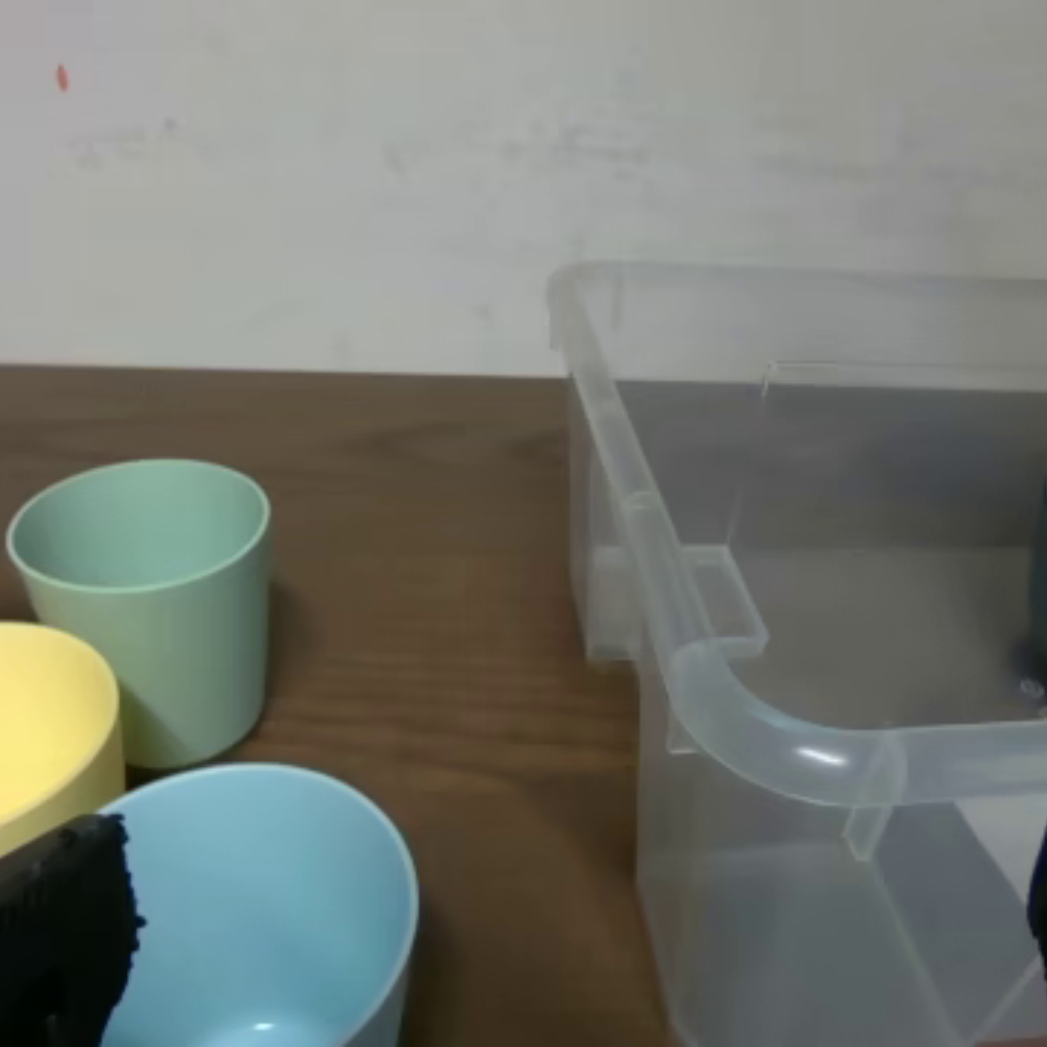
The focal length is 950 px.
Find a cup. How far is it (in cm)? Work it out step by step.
Location: (141, 536)
Endpoints: (110, 465), (235, 741)
Size in pixels = sqrt((235 - 110)**2 + (741 - 465)**2) = 303 px
Actual size ~ 10.2 cm
Depth = focal length * actual size / size in pixels = 950 * 10.2 / 303 = 32.0 cm
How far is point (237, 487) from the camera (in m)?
0.314
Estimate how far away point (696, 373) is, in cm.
38.6
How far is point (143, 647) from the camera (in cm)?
27.8
